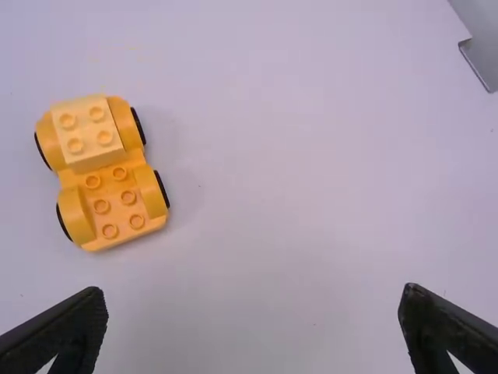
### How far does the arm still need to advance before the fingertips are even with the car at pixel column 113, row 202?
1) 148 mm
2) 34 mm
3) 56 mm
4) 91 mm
4

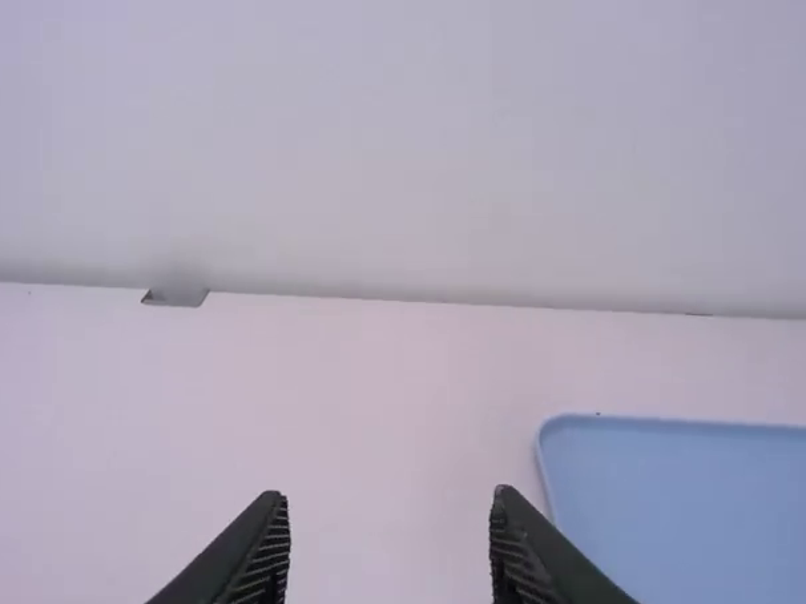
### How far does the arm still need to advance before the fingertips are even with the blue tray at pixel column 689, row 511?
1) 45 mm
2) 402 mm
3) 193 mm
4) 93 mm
3

